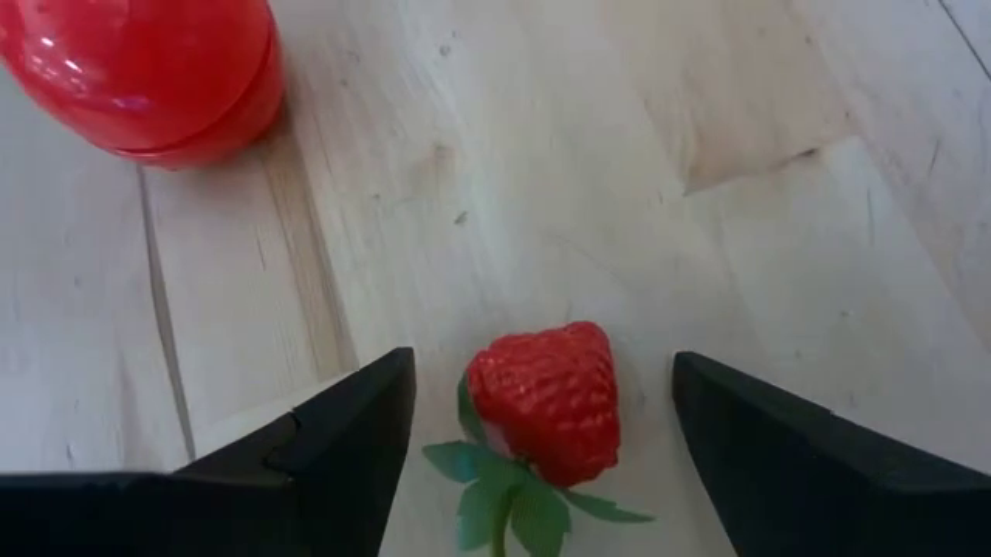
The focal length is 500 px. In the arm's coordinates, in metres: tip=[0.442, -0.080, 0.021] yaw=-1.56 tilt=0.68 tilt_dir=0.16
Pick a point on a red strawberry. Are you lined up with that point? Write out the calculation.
Red strawberry: pixel (542, 404)
Where the gripper would land if lowered straight down: (546, 370)
Error right in the image ~ 0.000 m
Error up in the image ~ -0.009 m
Image right, in the arm's axes = (cos(yaw), sin(yaw)) = (cos(-1.56), sin(-1.56)) = (0.011, -1.000)
Image up, in the arm's axes = (-sin(yaw), cos(yaw)) = (1.000, 0.011)
Move = error right * image right + error up * image up = 0.000 * (0.011, -1.000) + (-0.009) * (1.000, 0.011) = (-0.009, 0.000) m
New position = tip + move = (0.442, -0.080) + (-0.009, 0.000) = (0.433, -0.080) m
Distance to move = sqrt((-0.009)**2 + 0.000**2) = 0.009 m
Lined up (within 0.02 m)? 0.009 < 0.02, so yes
